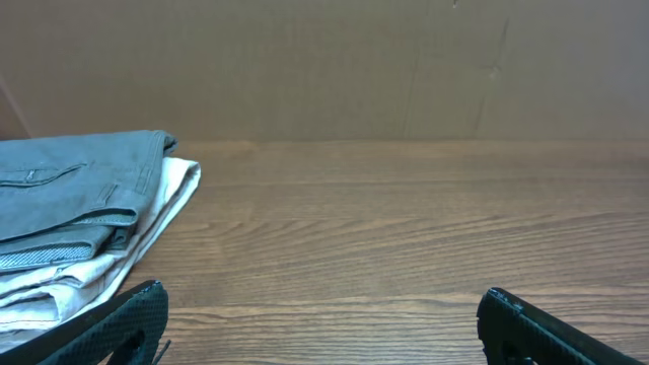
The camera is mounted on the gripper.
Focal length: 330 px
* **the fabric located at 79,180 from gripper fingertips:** 33.1 cm
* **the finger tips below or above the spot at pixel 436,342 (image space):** above
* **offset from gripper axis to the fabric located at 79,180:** 24.1 cm to the left, 6.6 cm down
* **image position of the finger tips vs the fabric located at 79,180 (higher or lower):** lower
